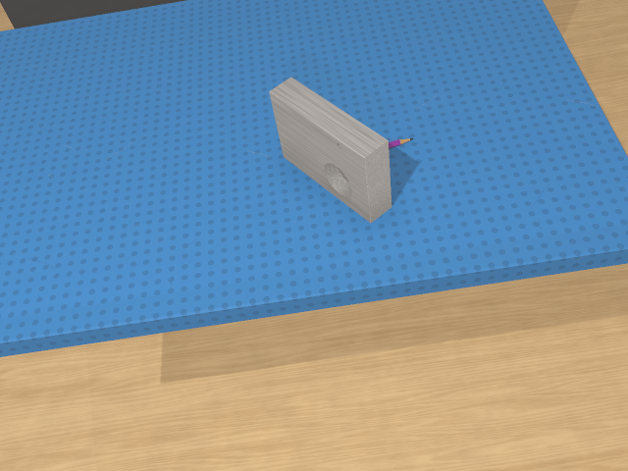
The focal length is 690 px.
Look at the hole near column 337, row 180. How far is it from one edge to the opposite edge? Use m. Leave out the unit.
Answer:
0.045
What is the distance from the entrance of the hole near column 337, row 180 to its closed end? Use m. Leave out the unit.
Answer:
0.018
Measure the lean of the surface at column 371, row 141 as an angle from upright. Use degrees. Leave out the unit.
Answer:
90
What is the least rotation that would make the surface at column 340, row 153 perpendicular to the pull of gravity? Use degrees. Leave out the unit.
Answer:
90
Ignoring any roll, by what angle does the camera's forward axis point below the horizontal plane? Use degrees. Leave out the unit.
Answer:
51
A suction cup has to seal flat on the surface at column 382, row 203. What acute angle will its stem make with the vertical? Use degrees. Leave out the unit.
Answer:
90
